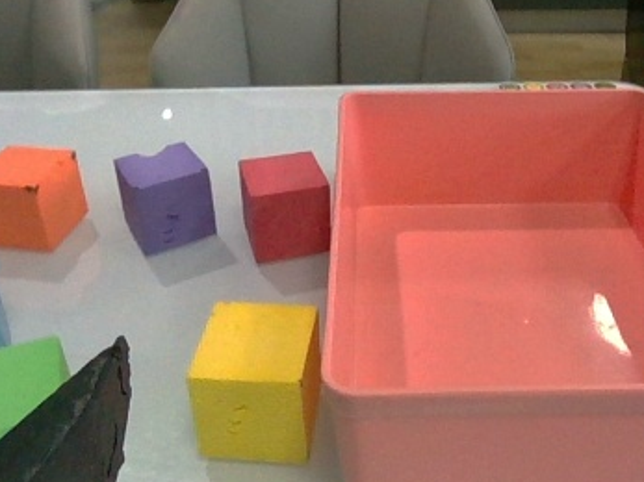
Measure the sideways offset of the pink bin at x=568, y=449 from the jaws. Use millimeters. right by 92 mm
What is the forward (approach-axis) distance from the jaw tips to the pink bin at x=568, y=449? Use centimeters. 15.3 cm
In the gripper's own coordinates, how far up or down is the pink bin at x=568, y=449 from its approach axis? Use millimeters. down by 197 mm
